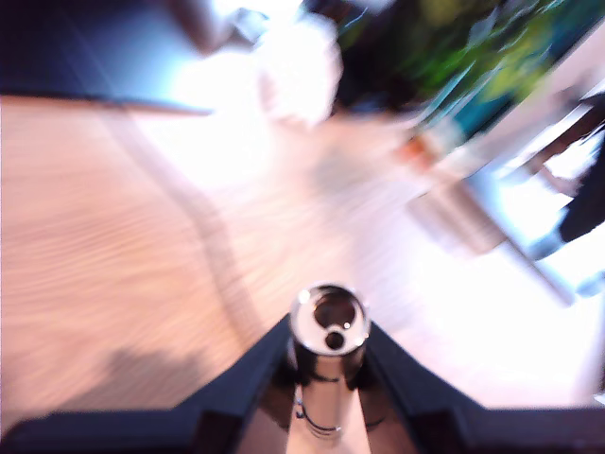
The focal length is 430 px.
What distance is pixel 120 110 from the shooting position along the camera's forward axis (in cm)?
30.5

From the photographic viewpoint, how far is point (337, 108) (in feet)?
1.702

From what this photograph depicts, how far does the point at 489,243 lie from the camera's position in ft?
1.692

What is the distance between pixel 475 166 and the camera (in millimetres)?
638

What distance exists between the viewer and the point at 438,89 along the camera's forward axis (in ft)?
2.200

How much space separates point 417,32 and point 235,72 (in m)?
0.274

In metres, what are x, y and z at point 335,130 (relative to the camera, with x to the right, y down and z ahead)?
(0.025, -0.119, 0.479)

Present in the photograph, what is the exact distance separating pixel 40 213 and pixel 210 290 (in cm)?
9.7

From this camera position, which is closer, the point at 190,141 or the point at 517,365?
the point at 190,141

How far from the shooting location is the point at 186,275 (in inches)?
9.81

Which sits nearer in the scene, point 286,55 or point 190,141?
point 190,141

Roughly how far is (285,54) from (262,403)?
0.417 m

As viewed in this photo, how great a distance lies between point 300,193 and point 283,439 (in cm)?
27.2

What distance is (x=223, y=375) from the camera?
0.305ft

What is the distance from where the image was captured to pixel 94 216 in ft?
0.786

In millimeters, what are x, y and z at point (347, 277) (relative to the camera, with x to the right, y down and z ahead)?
(27, 32, 329)

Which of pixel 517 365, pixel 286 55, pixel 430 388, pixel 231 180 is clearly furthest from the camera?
pixel 286 55

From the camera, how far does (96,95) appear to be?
0.295 metres

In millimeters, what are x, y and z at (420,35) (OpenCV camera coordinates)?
(142, -267, 571)

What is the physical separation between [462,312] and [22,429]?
377mm

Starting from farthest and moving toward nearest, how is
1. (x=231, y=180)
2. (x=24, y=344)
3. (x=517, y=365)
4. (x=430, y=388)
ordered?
1. (x=517, y=365)
2. (x=231, y=180)
3. (x=24, y=344)
4. (x=430, y=388)

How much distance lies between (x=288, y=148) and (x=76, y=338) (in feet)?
0.841

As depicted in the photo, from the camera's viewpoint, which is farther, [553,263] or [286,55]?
[553,263]
